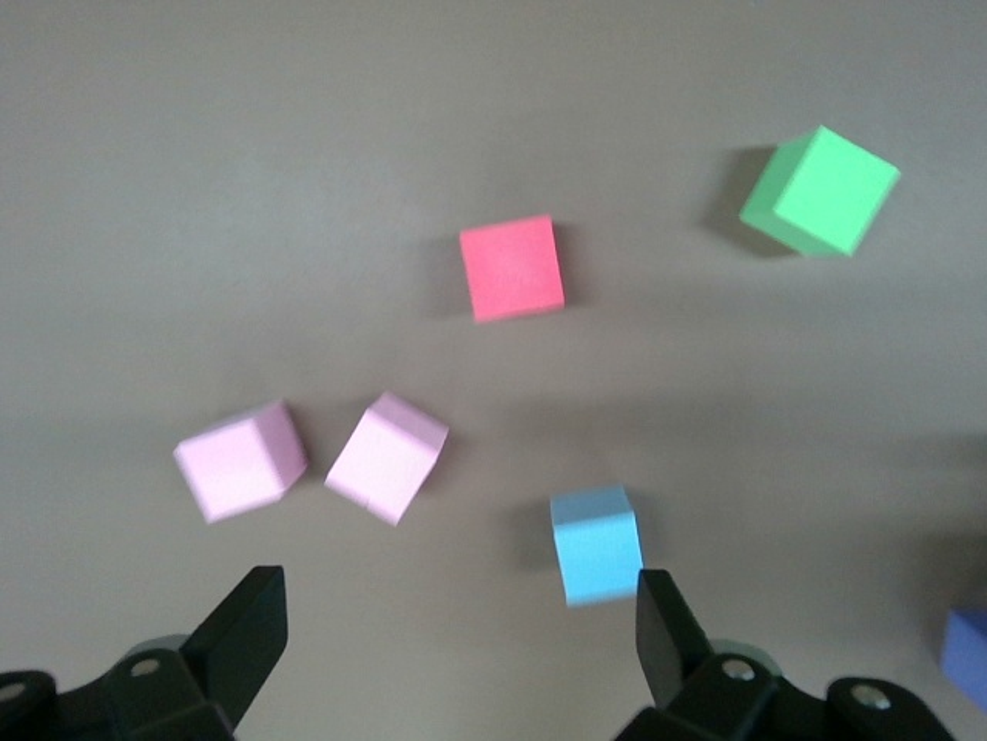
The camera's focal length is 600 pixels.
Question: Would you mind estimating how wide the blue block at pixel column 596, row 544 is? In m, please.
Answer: 0.061

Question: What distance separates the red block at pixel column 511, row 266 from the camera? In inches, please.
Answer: 15.8

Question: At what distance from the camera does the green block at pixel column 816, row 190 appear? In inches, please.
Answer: 15.2

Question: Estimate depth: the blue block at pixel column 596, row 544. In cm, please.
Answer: 43.8

